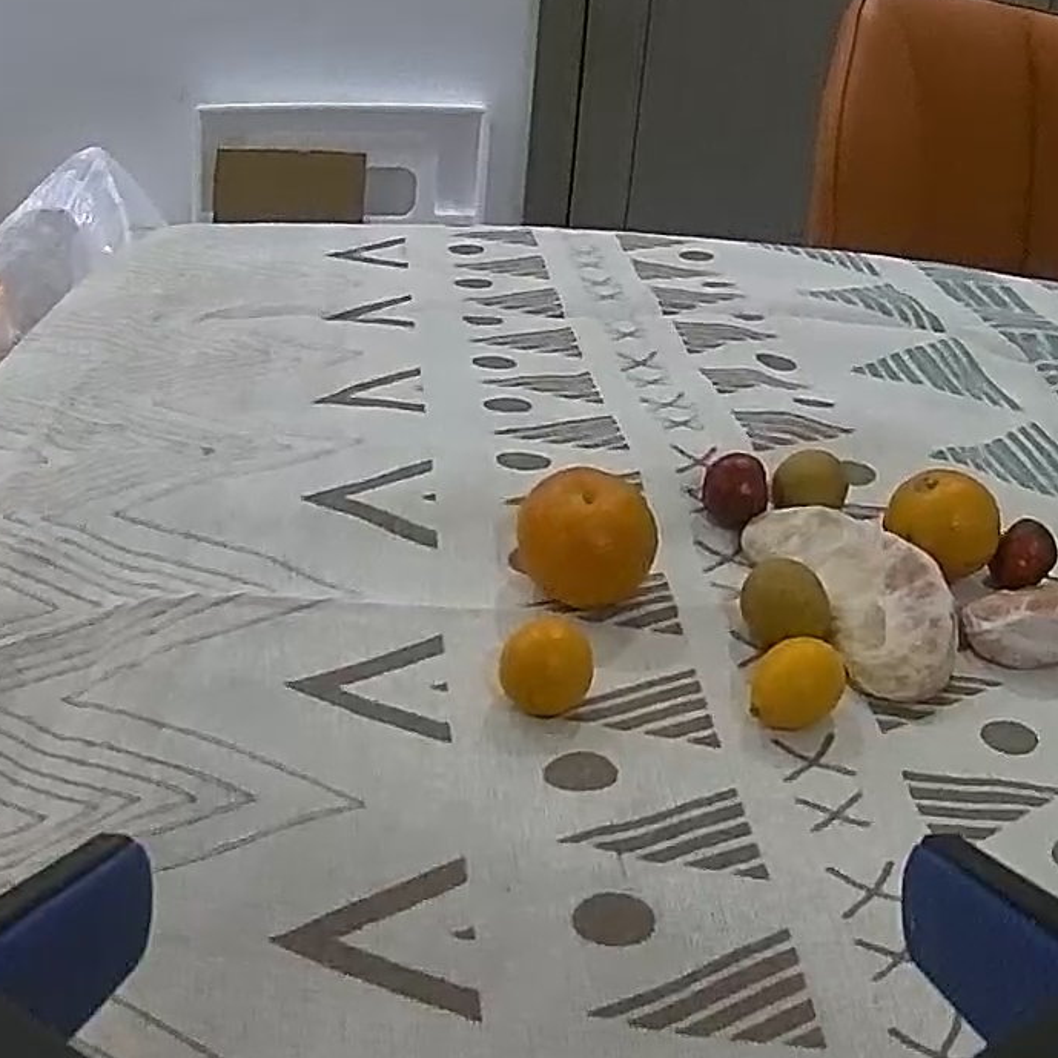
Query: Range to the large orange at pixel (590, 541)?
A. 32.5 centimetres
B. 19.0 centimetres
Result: A. 32.5 centimetres
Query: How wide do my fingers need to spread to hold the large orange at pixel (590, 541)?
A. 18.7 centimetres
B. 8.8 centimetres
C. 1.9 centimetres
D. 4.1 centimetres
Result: D. 4.1 centimetres
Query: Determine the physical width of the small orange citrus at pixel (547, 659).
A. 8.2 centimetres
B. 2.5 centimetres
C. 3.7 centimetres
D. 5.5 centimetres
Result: B. 2.5 centimetres
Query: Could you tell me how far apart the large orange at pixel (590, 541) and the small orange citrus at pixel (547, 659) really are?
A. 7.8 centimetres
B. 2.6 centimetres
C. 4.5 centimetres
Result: C. 4.5 centimetres
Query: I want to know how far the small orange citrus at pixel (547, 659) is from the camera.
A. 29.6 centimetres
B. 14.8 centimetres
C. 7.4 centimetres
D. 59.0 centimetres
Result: A. 29.6 centimetres
